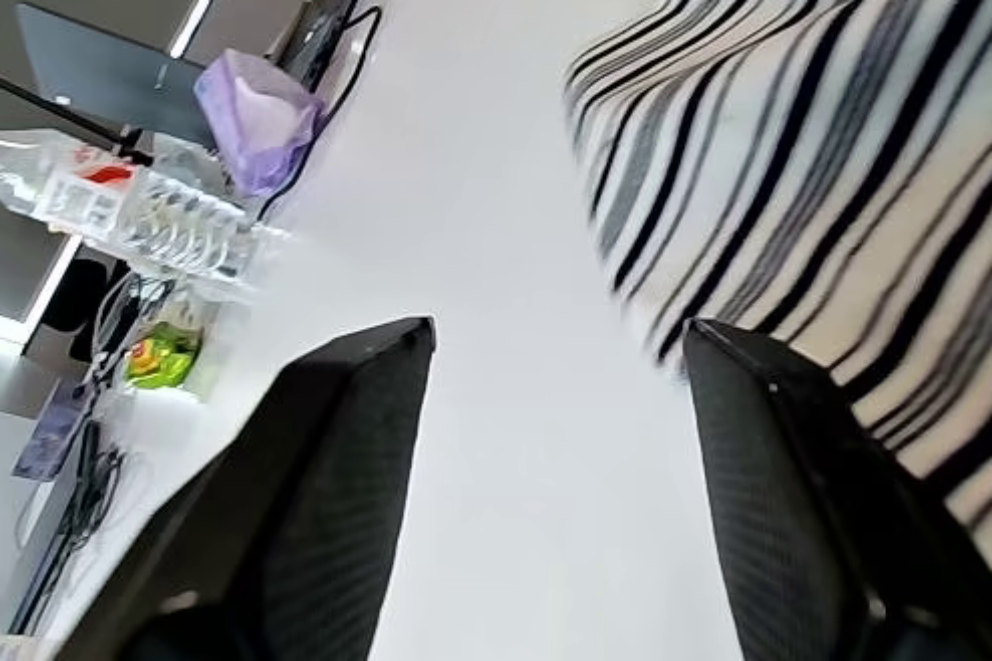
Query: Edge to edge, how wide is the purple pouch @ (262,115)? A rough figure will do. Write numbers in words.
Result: five inches
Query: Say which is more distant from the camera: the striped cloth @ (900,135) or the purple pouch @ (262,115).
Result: the purple pouch
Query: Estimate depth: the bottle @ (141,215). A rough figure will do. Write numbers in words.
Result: twenty inches
